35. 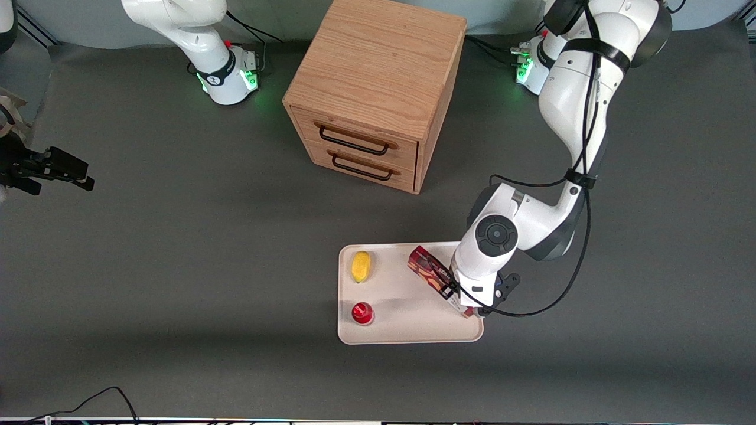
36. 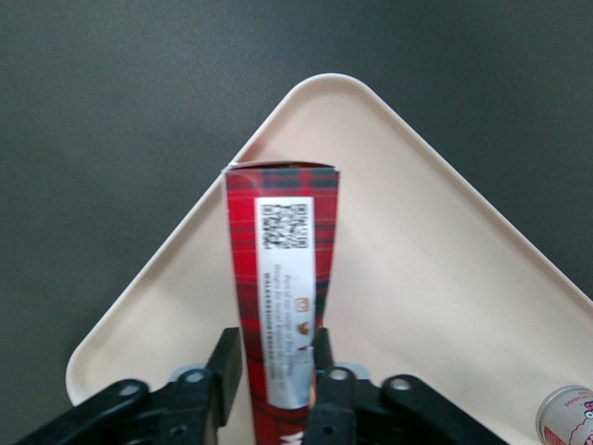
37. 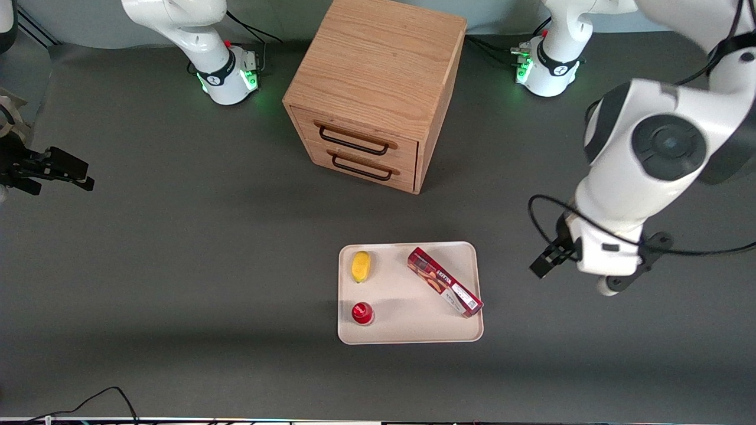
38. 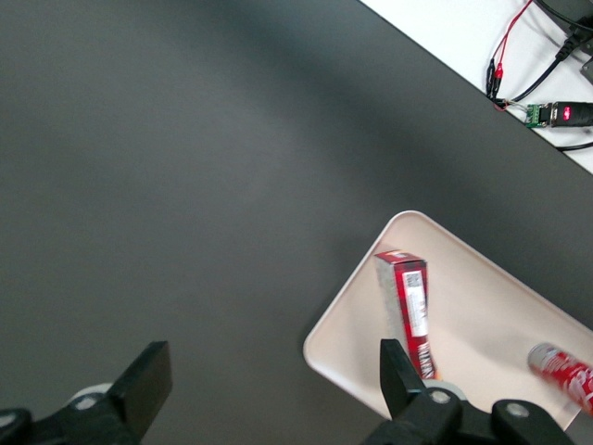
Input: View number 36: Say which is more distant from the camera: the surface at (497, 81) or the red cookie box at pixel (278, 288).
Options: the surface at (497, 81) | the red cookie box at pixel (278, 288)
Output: the surface at (497, 81)
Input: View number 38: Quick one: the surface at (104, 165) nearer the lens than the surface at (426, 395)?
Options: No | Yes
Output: No
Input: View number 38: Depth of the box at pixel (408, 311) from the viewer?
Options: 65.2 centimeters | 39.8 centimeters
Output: 39.8 centimeters
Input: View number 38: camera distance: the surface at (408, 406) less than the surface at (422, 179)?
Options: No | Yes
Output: Yes
